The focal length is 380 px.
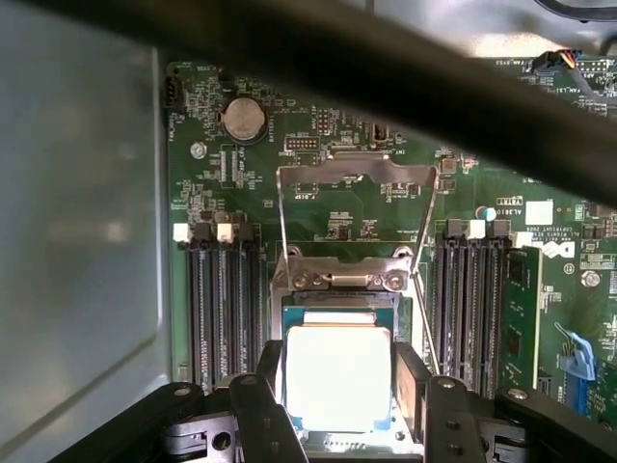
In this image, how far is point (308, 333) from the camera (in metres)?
0.153

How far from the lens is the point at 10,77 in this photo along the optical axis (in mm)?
94

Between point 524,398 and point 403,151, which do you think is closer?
point 524,398

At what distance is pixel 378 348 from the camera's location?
0.150m

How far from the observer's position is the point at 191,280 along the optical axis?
0.630 feet

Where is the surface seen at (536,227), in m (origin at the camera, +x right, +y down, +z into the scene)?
(0.113, -0.004, 0.187)

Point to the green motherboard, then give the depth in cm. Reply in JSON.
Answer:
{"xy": [328, 206], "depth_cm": 19.0}

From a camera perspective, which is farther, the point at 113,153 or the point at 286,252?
the point at 286,252

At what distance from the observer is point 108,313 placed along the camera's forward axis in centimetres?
14.5

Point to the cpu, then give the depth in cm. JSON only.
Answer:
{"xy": [337, 381], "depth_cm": 15.0}

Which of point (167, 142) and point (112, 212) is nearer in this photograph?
point (112, 212)

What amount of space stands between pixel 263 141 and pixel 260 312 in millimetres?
86

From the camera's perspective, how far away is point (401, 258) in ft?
0.610

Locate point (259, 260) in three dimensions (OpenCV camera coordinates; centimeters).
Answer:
(-2.5, 1.3, 19.3)

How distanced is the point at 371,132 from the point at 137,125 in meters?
0.108

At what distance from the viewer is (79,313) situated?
127 millimetres

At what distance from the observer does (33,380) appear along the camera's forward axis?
0.107 meters

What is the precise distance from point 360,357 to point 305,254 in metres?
0.062

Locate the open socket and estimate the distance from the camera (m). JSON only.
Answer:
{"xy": [342, 280], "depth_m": 0.184}

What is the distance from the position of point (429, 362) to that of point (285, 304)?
0.084 m
